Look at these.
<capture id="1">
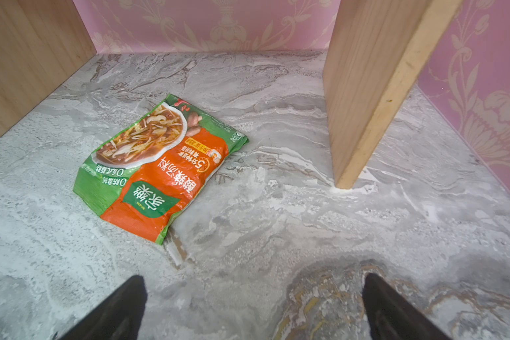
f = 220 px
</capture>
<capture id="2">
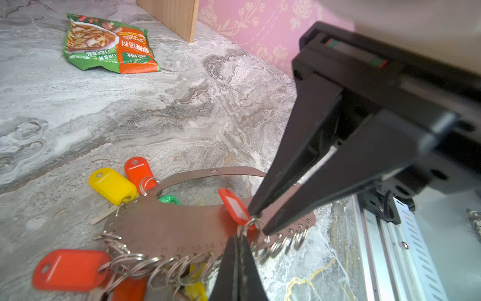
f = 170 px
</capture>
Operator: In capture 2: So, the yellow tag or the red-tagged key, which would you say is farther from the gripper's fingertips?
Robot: the yellow tag
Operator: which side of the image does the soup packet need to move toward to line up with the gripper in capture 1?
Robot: right
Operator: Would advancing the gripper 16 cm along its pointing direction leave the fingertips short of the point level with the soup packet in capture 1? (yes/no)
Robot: no
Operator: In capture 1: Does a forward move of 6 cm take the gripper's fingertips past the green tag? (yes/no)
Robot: no
